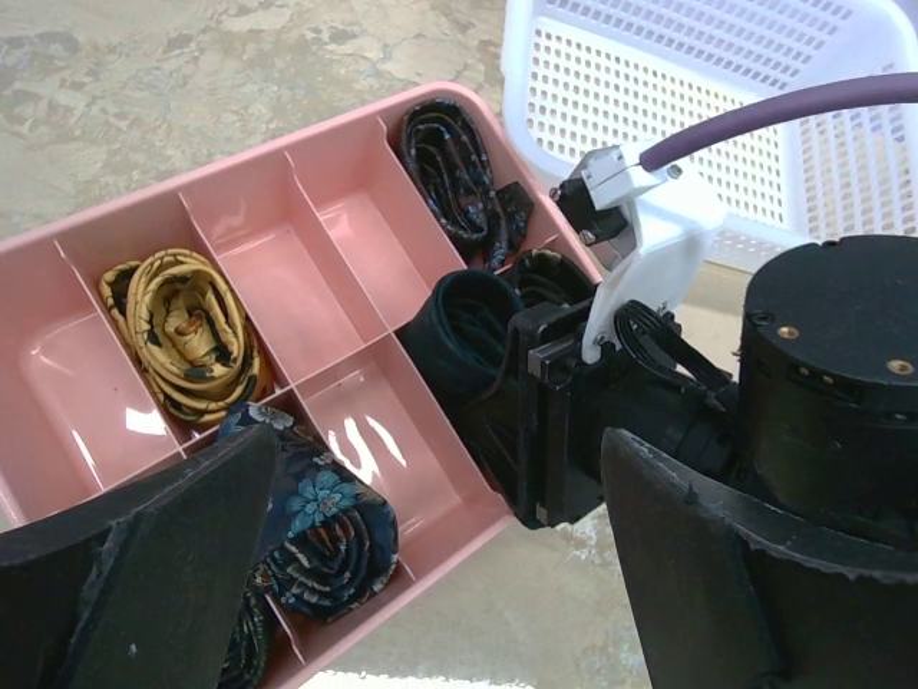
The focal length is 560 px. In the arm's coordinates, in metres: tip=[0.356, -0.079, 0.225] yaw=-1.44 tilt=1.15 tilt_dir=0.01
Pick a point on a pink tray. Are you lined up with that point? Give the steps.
Pink tray: at (301, 216)
Where the gripper would land if it went straight down: (360, 486)
Offset right in the picture ~ -0.048 m
Offset up in the picture ~ 0.154 m
Picture right, in the arm's axes = (cos(yaw), sin(yaw)) = (cos(-1.44), sin(-1.44)) = (0.130, -0.991)
Picture up, in the arm's axes = (-sin(yaw), cos(yaw)) = (0.991, 0.130)
Move = offset right * picture right + offset up * picture up = -0.048 * (0.130, -0.991) + 0.154 * (0.991, 0.130) = (0.146, 0.068) m
Goal = tip + move = (0.356, -0.079) + (0.146, 0.068) = (0.502, -0.011) m
Distance to move = sqrt(0.146**2 + 0.068**2) = 0.161 m
Lined up (within 0.02 m)? 0.161 >= 0.02, so no
